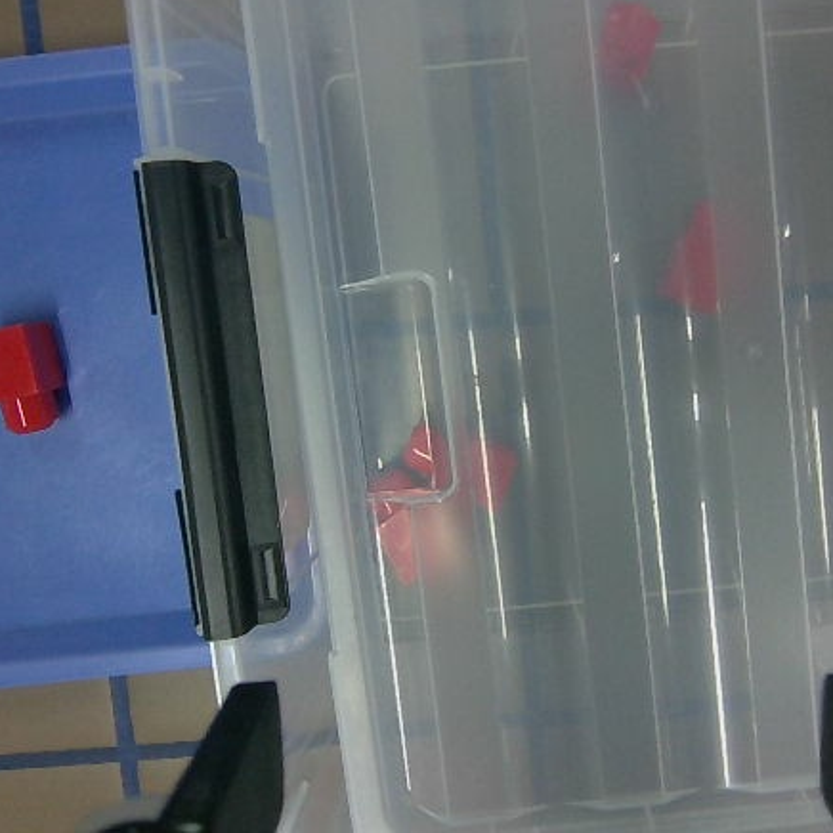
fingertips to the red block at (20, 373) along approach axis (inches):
13
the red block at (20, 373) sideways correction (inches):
left: 10
